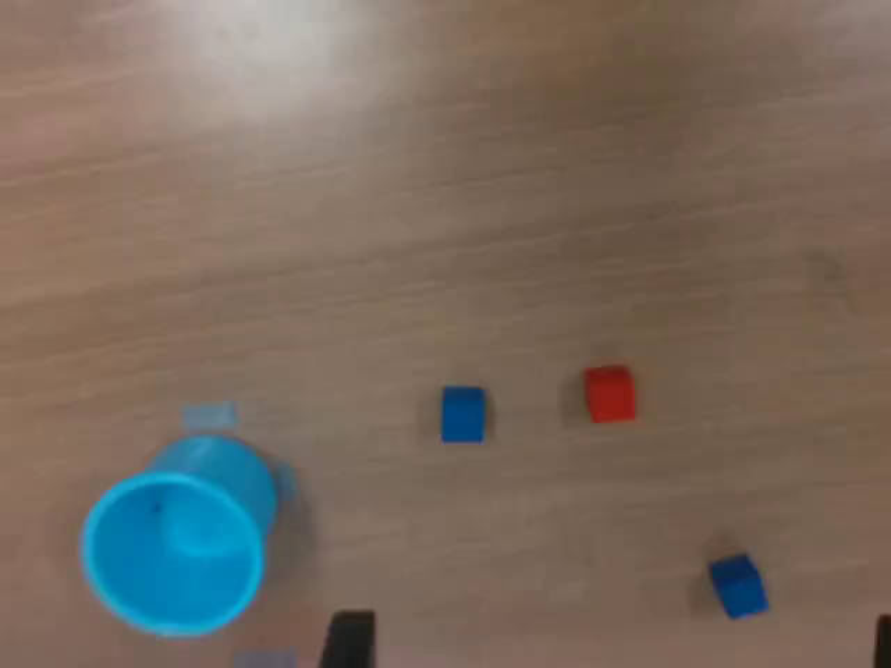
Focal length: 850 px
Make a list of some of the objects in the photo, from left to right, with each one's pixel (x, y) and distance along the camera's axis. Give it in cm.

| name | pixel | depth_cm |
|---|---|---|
| blue cup | [176, 547] | 54.1 |
| blue cube | [462, 408] | 49.7 |
| red cube | [610, 391] | 49.2 |
| blue cube | [738, 585] | 52.4 |

